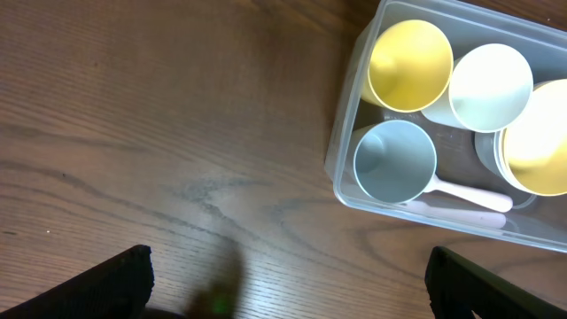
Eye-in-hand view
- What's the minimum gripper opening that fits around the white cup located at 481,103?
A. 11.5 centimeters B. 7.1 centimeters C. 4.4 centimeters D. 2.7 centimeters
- B
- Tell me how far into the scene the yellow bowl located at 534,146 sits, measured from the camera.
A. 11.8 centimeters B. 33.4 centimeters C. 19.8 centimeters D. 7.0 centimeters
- B
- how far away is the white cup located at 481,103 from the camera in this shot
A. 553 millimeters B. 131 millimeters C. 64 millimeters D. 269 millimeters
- D
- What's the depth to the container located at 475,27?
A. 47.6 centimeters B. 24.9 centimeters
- B
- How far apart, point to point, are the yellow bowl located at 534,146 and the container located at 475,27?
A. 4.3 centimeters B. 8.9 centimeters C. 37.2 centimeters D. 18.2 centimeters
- D
